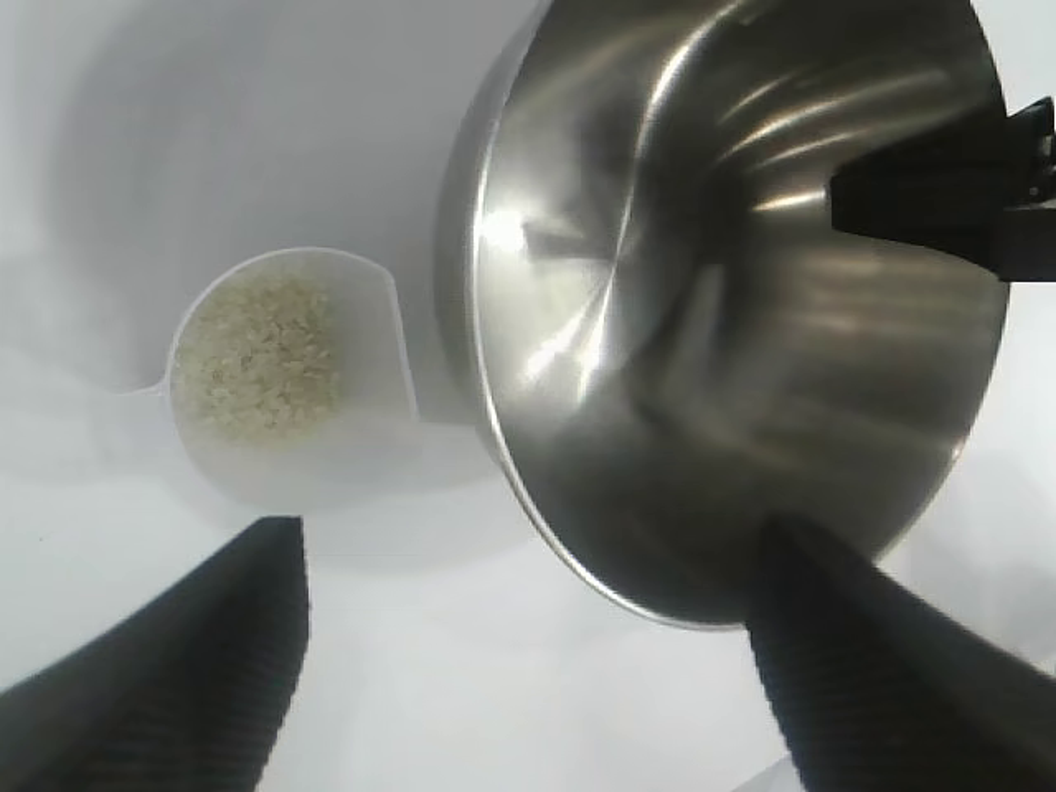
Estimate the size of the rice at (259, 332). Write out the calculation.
Physical size ≈ 6.2 cm
Opposite edges: (251, 445), (265, 269)
Size in the image = √((265 − 251)² + (445 − 269)²) = 177 px
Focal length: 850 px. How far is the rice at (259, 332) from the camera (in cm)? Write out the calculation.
Distance = focal length × physical size / size in the image = 850 × 6.2 / 177 = 29.8 cm
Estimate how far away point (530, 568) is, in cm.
36.2
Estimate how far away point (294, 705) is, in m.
0.319
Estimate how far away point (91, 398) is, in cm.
27.7
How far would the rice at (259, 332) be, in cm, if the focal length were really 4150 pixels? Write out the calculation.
Distance = focal length × physical size / size in the image = 4150 × 6.2 / 177 = 145.4 cm
